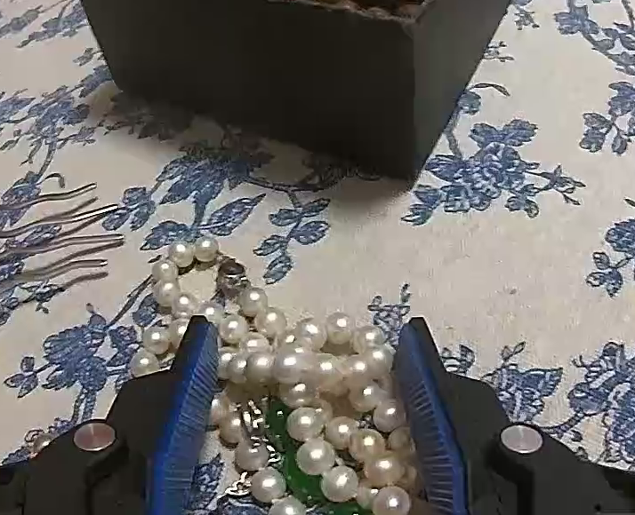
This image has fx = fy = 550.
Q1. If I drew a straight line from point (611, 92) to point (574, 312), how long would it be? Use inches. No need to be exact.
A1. Around 4 inches.

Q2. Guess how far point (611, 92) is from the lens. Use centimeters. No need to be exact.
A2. Depth: 17 centimeters.

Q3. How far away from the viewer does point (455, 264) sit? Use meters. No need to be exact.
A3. That's 0.15 meters.

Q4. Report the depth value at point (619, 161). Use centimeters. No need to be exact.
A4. Somewhere near 16 centimeters.

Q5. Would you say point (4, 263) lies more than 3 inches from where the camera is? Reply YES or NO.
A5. YES

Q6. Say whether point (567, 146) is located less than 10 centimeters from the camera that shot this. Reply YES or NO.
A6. NO

